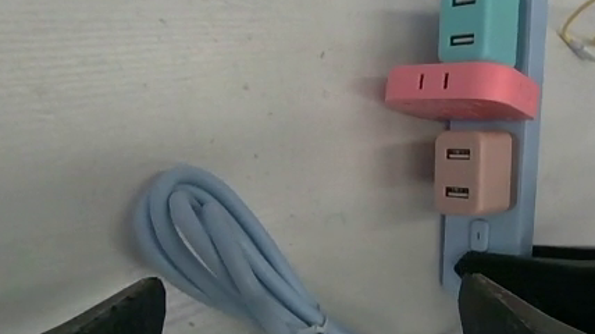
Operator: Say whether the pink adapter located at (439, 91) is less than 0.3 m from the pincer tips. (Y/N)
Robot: Y
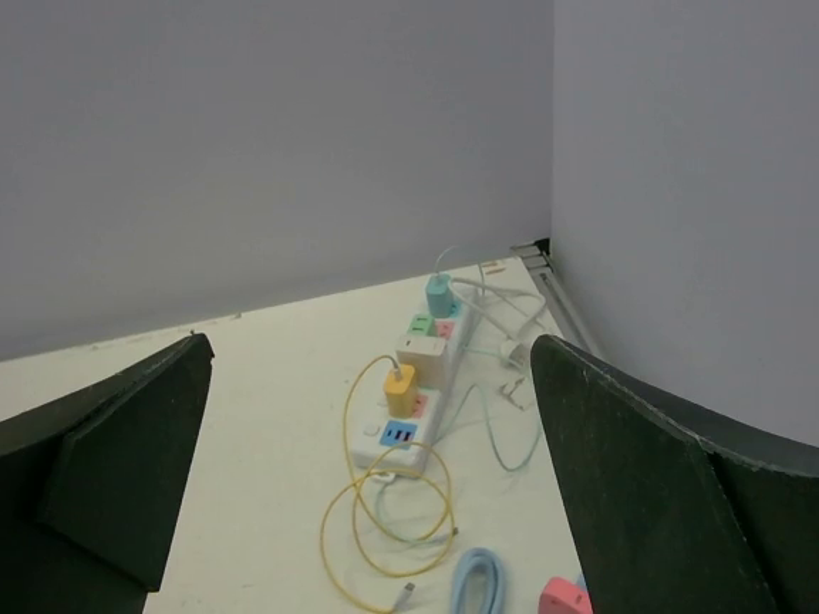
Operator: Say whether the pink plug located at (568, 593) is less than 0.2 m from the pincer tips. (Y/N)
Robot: N
